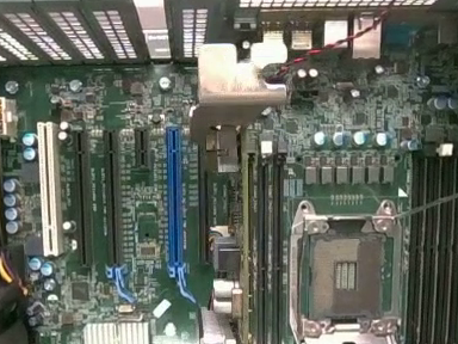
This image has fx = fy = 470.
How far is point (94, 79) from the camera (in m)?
0.31
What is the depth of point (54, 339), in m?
0.33
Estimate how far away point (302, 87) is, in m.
0.31
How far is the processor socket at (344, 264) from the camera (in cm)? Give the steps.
Real size ≈ 8.7 cm
Opposite edges: (344, 215), (344, 343)
Size in the image = 343 − 215 = 128 px
Depth = focal length × real size ÷ size in the image = 470 × 8.7 ÷ 128 = 31.9 cm
